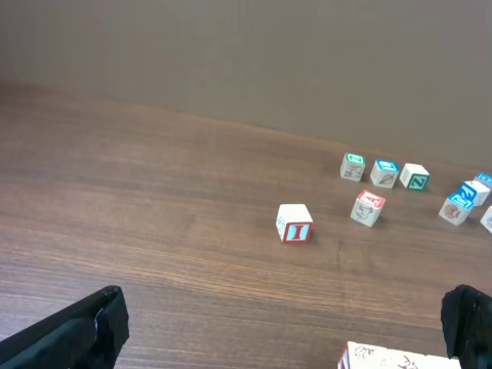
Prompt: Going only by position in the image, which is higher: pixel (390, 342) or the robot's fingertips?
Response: The robot's fingertips.

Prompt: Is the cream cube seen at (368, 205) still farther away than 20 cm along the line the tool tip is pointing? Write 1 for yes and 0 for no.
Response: 1

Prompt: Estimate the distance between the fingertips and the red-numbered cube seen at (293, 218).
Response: 10.1 in.

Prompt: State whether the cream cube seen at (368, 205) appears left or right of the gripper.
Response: Right.

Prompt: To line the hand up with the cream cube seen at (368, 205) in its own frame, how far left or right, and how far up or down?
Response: Right 3.7 in, down 5.1 in.

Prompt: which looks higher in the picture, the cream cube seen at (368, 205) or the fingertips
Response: The cream cube seen at (368, 205).

